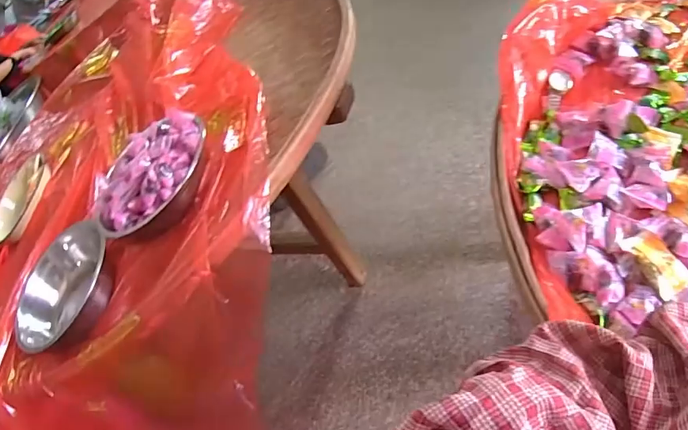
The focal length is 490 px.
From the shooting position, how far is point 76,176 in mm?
881

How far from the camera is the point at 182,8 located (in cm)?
97.6

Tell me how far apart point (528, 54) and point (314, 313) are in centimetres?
88.2

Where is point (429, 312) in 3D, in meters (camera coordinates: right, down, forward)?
(0.197, 0.225, 1.096)

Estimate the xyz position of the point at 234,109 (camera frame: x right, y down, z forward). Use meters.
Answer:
(-0.186, -0.179, 0.785)

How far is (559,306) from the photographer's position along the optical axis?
0.36m

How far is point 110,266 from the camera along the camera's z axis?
67.9cm

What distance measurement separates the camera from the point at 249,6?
3.475ft

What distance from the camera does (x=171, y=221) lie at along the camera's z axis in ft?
2.20

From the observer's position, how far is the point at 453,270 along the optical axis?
3.732 feet

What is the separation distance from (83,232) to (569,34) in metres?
0.74

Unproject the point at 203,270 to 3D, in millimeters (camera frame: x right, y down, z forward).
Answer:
(-166, 58, 550)

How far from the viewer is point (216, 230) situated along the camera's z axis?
0.56 m

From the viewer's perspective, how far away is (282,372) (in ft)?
3.75
